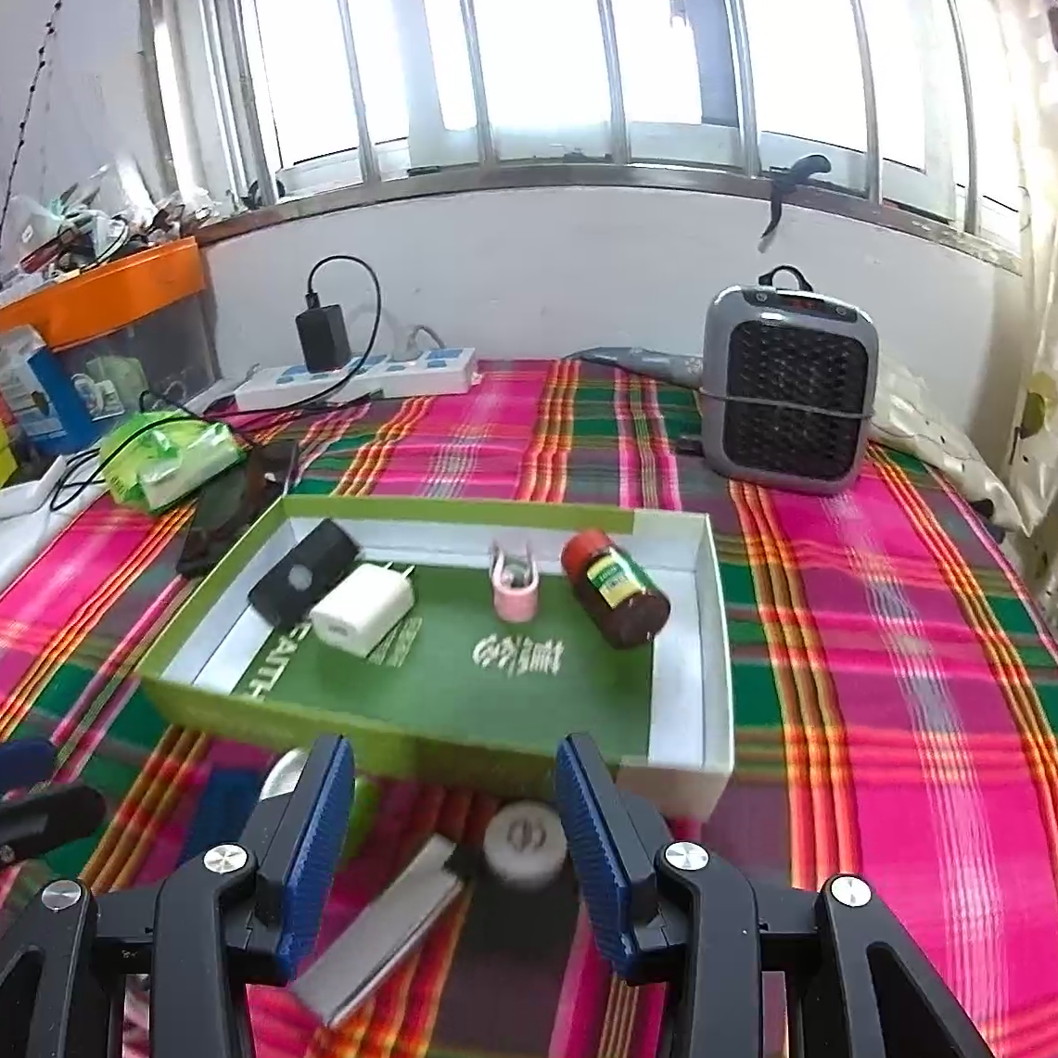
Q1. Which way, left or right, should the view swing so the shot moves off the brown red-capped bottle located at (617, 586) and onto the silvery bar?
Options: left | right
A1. left

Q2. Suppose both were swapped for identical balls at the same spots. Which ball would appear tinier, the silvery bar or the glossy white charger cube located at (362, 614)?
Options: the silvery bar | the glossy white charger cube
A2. the glossy white charger cube

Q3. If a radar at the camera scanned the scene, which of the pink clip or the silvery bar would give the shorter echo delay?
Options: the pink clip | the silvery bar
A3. the silvery bar

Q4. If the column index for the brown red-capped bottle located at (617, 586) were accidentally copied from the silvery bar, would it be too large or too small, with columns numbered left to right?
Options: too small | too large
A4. too small

